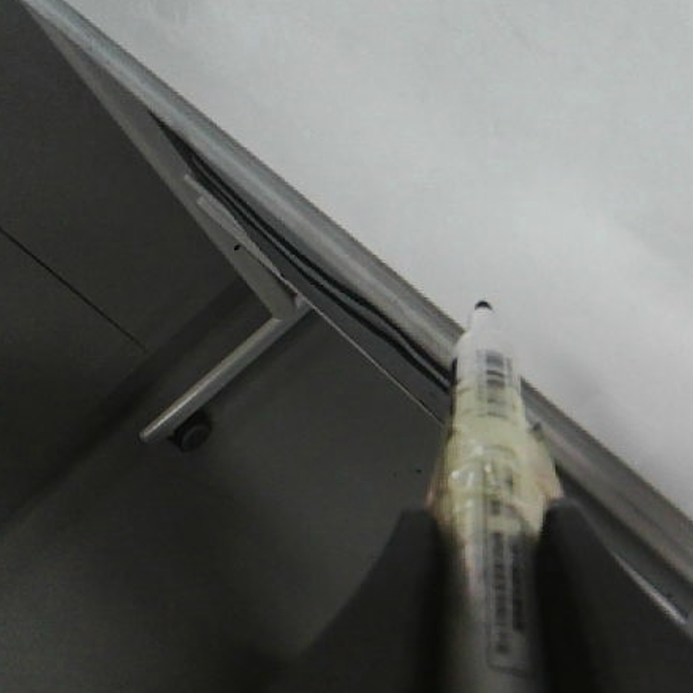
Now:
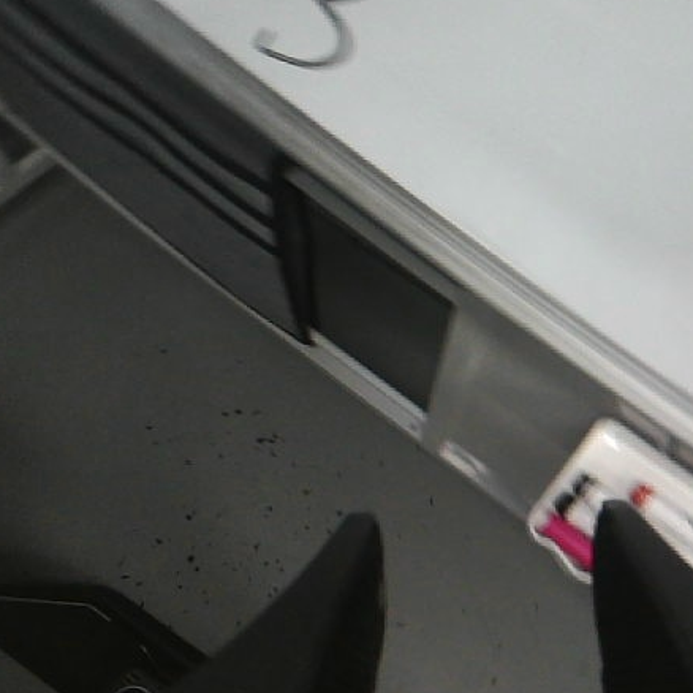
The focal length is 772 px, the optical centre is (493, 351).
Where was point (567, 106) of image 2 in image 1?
out of view
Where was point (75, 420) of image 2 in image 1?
[338, 537]
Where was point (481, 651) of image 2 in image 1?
out of view
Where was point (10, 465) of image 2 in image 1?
[282, 578]
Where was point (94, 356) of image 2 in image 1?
[357, 475]
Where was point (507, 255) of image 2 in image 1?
out of view
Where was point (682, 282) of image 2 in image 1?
out of view
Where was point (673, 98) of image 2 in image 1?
out of view
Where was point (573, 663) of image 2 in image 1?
out of view
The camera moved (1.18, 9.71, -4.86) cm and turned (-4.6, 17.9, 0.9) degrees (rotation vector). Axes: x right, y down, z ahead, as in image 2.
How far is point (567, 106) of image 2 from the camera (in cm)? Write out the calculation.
Match in image 1: out of view, so can't triangulate
Depth by eye ≈ 28.5 cm
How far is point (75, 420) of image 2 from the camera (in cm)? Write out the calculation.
Match in image 1: (338, 537)
Lens distortion: small
Without the rotation = (338, 537) rotated by (4.6, -17.9, -0.9) degrees = (69, 495)
Disparity in y = 495 - 420 = 75 px
Pixels from centre = 495 - 351 = 144 px
Depth = (focal length · move down - pixels from centre · move ahead) / disparity = (772 · 9.71 - 144 · (-4.86)) / 75 = (7496.12 - (-699.84)) / 75 = 8195.96 / 75 = 109.3 cm
